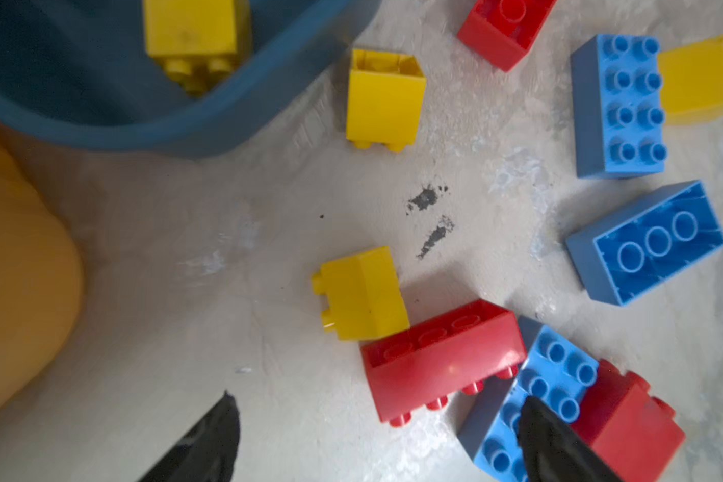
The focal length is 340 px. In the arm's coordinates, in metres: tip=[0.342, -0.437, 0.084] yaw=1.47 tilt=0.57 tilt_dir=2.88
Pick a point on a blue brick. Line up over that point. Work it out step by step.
Blue brick: pixel (552, 375)
Where the gripper would land: (364, 361)
Gap right in the picture ≈ 0.084 m
Gap up in the picture ≈ -0.010 m
Picture right, in the arm's axes = (cos(yaw), sin(yaw)) = (cos(1.47), sin(1.47)) = (0.101, 0.995)
Picture up, in the arm's axes = (-sin(yaw), cos(yaw)) = (-0.995, 0.101)
Move = gap right × picture right + gap up × picture up = 0.084 × (0.101, 0.995) + (-0.010) × (-0.995, 0.101) = (0.018, 0.083) m
Target = tip + move = (0.342, -0.437) + (0.018, 0.083) = (0.360, -0.354) m
Length of the move = √(0.018² + 0.083²) = 0.085 m
Lined up before the move (within 0.02 m)? 0.085 ≥ 0.02, so no
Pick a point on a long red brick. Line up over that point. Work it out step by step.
Long red brick: pixel (437, 359)
Where the gripper would land: (364, 361)
Gap right in the picture ≈ 0.029 m
Gap up in the picture ≈ 0.002 m
Picture right, in the arm's axes = (cos(yaw), sin(yaw)) = (cos(1.47), sin(1.47)) = (0.101, 0.995)
Picture up, in the arm's axes = (-sin(yaw), cos(yaw)) = (-0.995, 0.101)
Move = gap right × picture right + gap up × picture up = 0.029 × (0.101, 0.995) + 0.002 × (-0.995, 0.101) = (0.001, 0.029) m
Target = tip + move = (0.342, -0.437) + (0.001, 0.029) = (0.343, -0.408) m
Length of the move = √(0.001² + 0.029²) = 0.029 m
Lined up before the move (within 0.02 m)? 0.029 ≥ 0.02, so no
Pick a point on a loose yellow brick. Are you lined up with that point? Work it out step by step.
Loose yellow brick: pixel (385, 99)
Where the gripper would land: (364, 361)
Gap right in the picture ≈ 0.009 m
Gap up in the picture ≈ 0.100 m
Picture right, in the arm's axes = (cos(yaw), sin(yaw)) = (cos(1.47), sin(1.47)) = (0.101, 0.995)
Picture up, in the arm's axes = (-sin(yaw), cos(yaw)) = (-0.995, 0.101)
Move = gap right × picture right + gap up × picture up = 0.009 × (0.101, 0.995) + 0.100 × (-0.995, 0.101) = (-0.099, 0.019) m
Target = tip + move = (0.342, -0.437) + (-0.099, 0.019) = (0.243, -0.418) m
Length of the move = √((-0.099)² + 0.019²) = 0.101 m
Lined up (within 0.02 m)? 0.101 ≥ 0.02, so no
